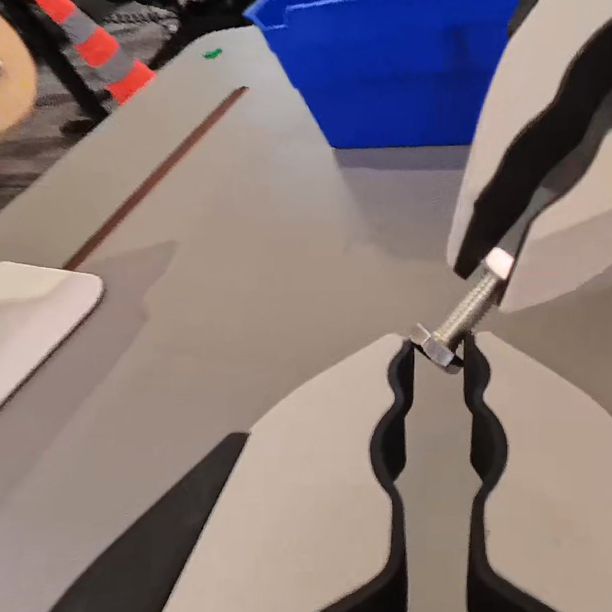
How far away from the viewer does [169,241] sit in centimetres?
46.1

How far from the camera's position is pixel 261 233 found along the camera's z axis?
41.7 cm

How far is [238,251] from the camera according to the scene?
16.28 inches

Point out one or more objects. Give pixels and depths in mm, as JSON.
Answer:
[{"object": "hex nut", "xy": [433, 349], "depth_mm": 129}]

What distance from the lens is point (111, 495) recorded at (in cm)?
29.8

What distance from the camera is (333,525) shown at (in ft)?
0.25

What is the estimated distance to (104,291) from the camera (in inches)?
17.59

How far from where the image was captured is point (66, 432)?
1.148ft

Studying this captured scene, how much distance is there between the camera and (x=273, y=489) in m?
0.08
